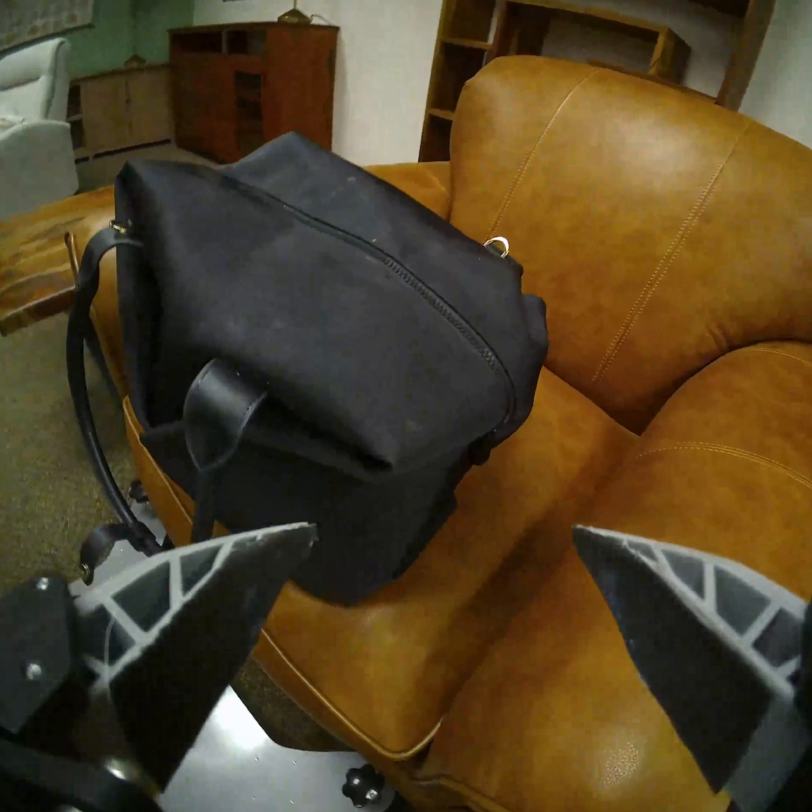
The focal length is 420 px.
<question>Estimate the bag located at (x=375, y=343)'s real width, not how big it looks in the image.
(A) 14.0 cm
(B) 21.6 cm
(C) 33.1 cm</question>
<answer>C</answer>
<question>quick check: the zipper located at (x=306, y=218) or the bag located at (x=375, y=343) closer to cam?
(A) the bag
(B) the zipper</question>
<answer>A</answer>
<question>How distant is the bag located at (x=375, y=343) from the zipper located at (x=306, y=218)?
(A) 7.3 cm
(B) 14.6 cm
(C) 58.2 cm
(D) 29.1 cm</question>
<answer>B</answer>
